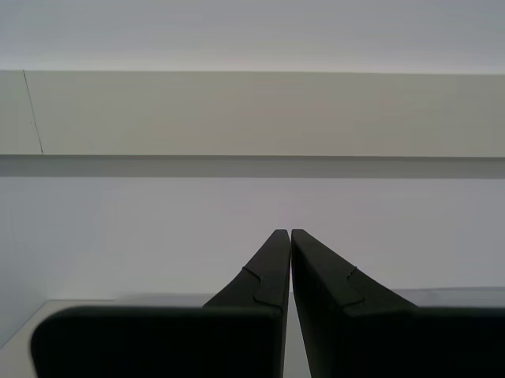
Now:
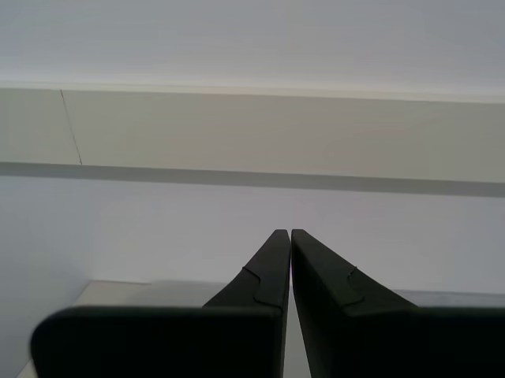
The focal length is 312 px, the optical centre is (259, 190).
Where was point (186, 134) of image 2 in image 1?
[157, 116]
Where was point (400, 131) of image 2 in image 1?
[373, 107]
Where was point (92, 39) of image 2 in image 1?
[61, 24]
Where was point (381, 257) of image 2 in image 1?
[367, 253]
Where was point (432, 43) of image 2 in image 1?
[394, 25]
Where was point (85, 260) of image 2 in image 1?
[44, 275]
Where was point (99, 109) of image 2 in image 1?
[65, 92]
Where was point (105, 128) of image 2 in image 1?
[71, 113]
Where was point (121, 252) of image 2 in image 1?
[86, 263]
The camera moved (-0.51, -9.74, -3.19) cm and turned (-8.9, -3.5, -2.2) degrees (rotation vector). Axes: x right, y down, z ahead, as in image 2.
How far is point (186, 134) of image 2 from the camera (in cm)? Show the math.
In image 1: (157, 116)
Lens distortion: small
Without the rotation = (157, 116) rotated by (8.9, 3.5, 2.2) degrees = (177, 61)
Disparity in y = 61 - 134 = -73 px
Pixels from centre = 61 - 190 = -129 px
Depth = (focal length * move down - pixels from centre * move ahead) / disparity = (312 * (-9.74) - (-129) * (-3.19)) / (-73) = (-3038.88 - 411.51) / (-73) = -3450.39 / (-73) = 47.3 cm
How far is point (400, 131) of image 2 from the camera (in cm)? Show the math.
In image 1: (373, 107)
Lens distortion: small
Without the rotation = (373, 107) rotated by (8.9, 3.5, 2.2) degrees = (407, 55)
Disparity in y = 55 - 131 = -76 px
Pixels from centre = 55 - 190 = -135 px
Depth = (focal length * move down - pixels from centre * move ahead) / disparity = (312 * (-9.74) - (-135) * (-3.19)) / (-76) = (-3038.88 - 430.65) / (-76) = -3469.53 / (-76) = 45.7 cm
